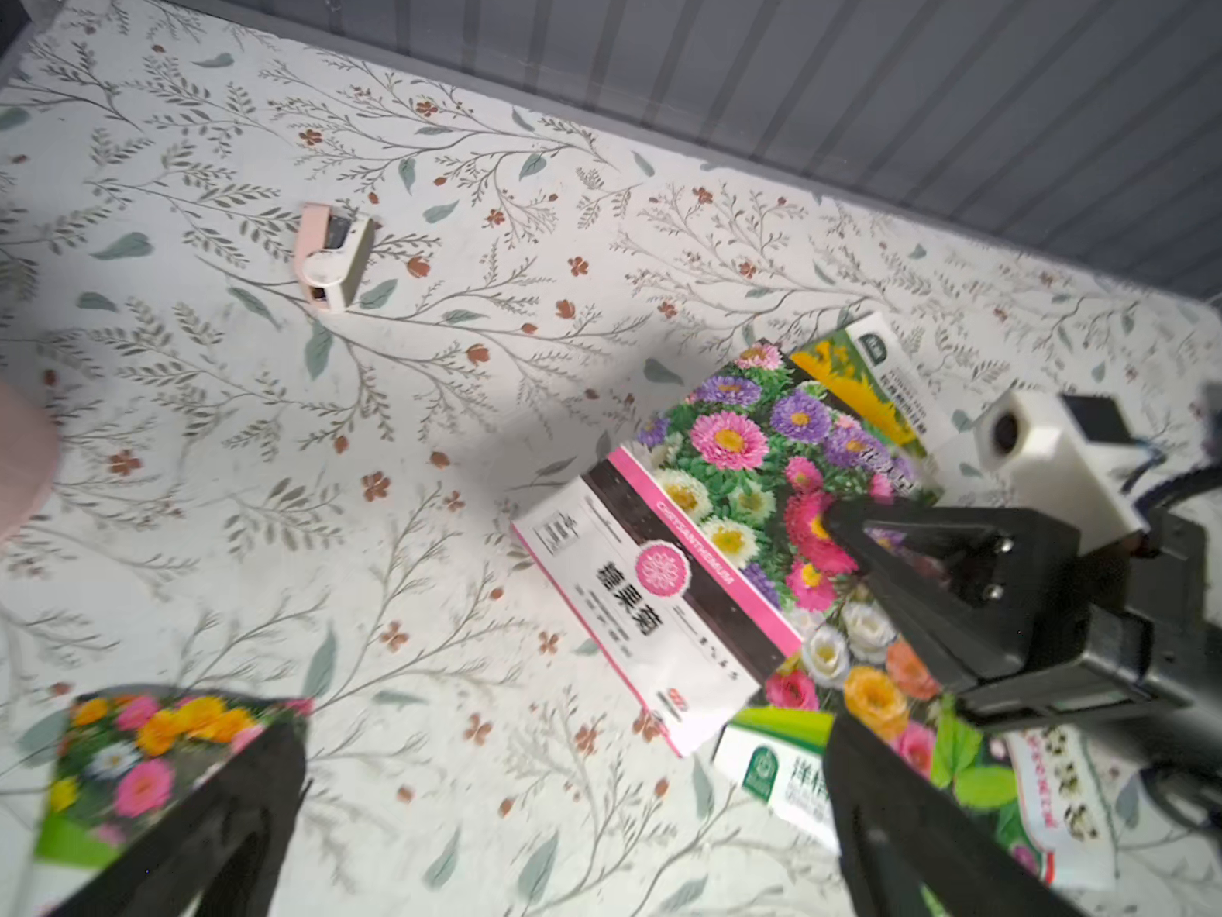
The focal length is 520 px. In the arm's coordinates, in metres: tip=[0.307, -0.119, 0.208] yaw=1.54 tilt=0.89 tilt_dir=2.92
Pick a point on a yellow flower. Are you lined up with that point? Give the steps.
Yellow flower: at (91, 711)
Where the gripper would land if lowered vertically: (466, 707)
Offset right in the picture: about -0.169 m
Offset up in the picture: about 0.000 m
Picture right, in the arm's axes = (cos(yaw), sin(yaw)) = (cos(1.54), sin(1.54)) = (0.031, 1.000)
Picture up, in the arm's axes = (-sin(yaw), cos(yaw)) = (-1.000, 0.031)
Move = offset right * picture right + offset up * picture up = -0.169 * (0.031, 1.000) + 0.000 * (-1.000, 0.031) = (-0.005, -0.169) m
New position = tip + move = (0.307, -0.119) + (-0.005, -0.169) = (0.302, -0.288) m
Length of the move = sqrt((-0.005)^2 + (-0.169)^2) = 0.169 m
Lined up (within 0.02 m)? 0.169 >= 0.02, so no
